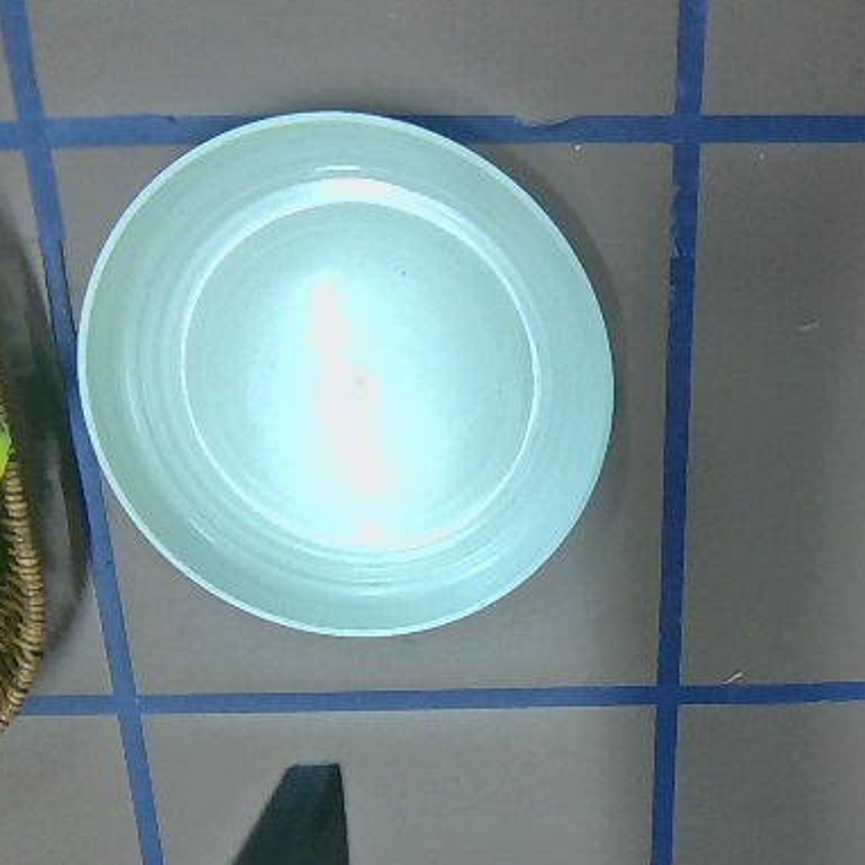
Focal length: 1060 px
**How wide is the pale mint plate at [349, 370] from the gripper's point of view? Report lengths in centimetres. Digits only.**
19.6

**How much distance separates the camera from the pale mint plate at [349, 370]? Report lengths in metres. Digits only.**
0.411

